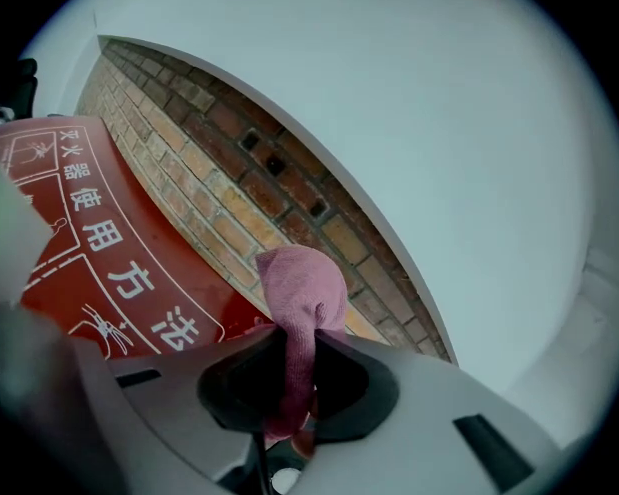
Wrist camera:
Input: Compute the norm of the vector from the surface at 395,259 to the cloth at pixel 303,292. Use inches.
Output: 11 inches
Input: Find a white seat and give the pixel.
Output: no white seat in view
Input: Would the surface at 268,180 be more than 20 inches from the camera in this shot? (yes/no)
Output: no
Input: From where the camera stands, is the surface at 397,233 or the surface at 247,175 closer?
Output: the surface at 397,233
